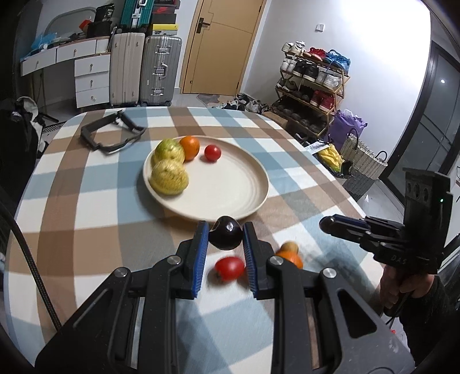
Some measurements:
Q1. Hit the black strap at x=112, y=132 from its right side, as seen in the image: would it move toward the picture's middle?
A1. no

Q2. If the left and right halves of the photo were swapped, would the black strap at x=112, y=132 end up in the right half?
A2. yes

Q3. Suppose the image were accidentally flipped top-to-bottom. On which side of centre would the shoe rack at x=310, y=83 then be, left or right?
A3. right

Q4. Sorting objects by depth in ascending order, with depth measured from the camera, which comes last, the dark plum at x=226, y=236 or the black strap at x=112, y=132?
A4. the black strap

